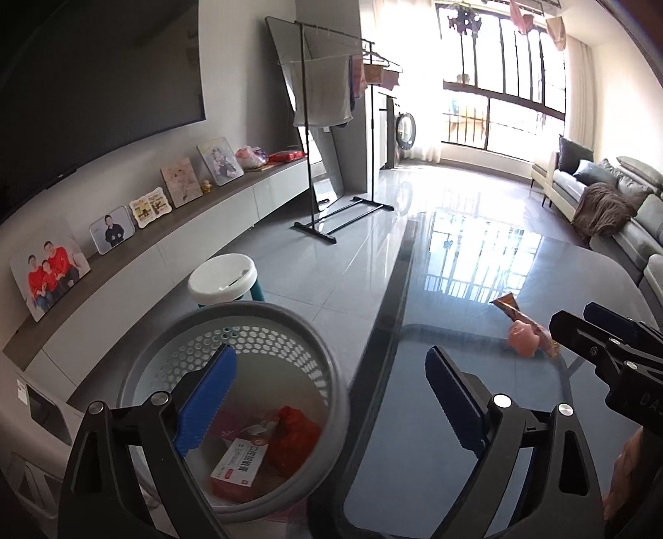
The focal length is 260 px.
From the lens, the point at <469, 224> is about 52.0cm away.
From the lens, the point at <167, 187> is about 83.7cm away.
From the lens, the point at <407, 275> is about 38.3cm away.
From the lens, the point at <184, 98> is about 76.1cm away.
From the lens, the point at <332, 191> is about 186.8cm away.
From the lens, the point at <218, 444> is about 33.9cm away.
